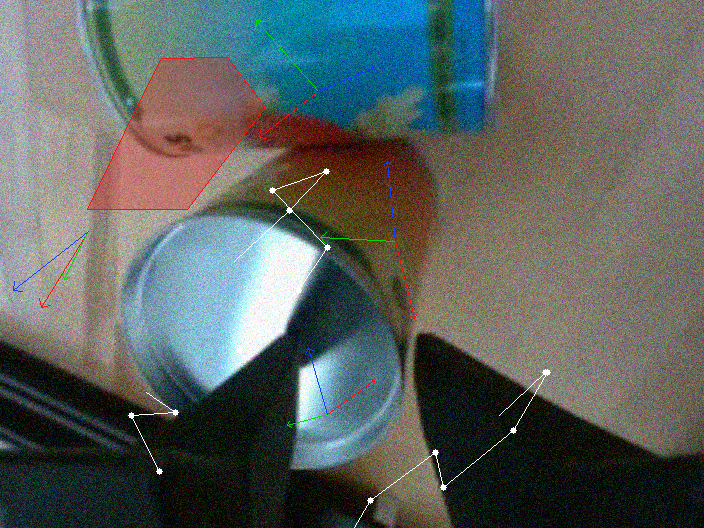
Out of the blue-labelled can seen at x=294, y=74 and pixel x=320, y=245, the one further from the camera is the blue-labelled can seen at x=294, y=74.
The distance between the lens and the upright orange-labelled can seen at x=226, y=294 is 10 cm.
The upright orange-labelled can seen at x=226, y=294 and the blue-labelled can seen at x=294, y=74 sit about 5 cm from each other.
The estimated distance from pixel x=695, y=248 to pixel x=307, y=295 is 14 cm.
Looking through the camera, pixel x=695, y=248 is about 17 cm away.
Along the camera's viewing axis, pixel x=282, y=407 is 8 cm out.
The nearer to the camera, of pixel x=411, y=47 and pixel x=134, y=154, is pixel x=411, y=47.
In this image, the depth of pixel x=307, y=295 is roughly 10 cm.
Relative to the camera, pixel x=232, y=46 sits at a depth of 10 cm.
